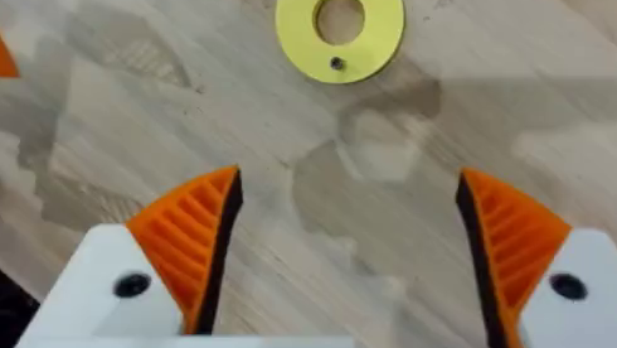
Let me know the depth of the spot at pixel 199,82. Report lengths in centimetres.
~35.5 cm
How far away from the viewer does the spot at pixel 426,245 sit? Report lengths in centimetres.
~34.4 cm
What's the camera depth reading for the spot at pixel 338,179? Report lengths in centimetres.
~34.8 cm
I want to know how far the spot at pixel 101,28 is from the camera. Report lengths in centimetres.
~36.3 cm
